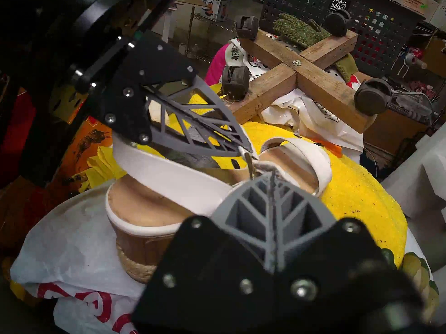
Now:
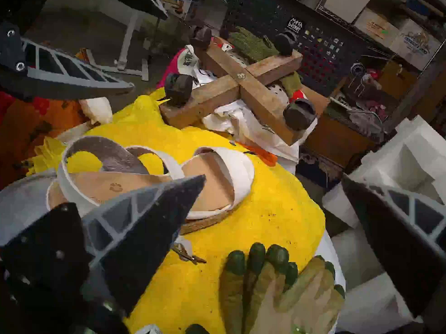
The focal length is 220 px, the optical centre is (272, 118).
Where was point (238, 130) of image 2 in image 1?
[299, 122]
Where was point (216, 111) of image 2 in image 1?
[275, 102]
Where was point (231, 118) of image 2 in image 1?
[291, 109]
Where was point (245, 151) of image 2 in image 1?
[313, 142]
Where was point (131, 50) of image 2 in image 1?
hidden
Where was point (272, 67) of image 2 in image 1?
[328, 50]
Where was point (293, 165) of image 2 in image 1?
[357, 154]
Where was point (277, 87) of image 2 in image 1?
[332, 72]
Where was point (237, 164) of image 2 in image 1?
[316, 157]
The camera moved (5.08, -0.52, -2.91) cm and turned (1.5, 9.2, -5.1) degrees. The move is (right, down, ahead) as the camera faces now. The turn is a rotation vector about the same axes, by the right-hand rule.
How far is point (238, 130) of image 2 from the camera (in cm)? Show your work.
Match in image 1: (299, 122)
Lens distortion: small
Without the rotation = (299, 122) rotated by (-1.5, -9.2, 5.1) degrees = (263, 129)
Shift in x = 263 − 238 = 25 px
Pixels from centre = 263 − 272 = -9 px
Depth = (focal length × move right − pixels from centre × move ahead) / shift = (220 × 5.08 − (-9) × (-2.91)) / 25 = (1117.6 − 26.19) / 25 = 1091.41 / 25 = 43.7 cm
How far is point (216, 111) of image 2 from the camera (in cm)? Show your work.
Match in image 1: (275, 102)
Lens distortion: small
Without the rotation = (275, 102) rotated by (-1.5, -9.2, 5.1) degrees = (241, 106)
Shift in x = 241 − 216 = 25 px
Pixels from centre = 241 − 272 = -31 px
Depth = (focal length × move right − pixels from centre × move ahead) / shift = (220 × 5.08 − (-31) × (-2.91)) / 25 = (1117.6 − 90.21) / 25 = 1027.39 / 25 = 41.1 cm
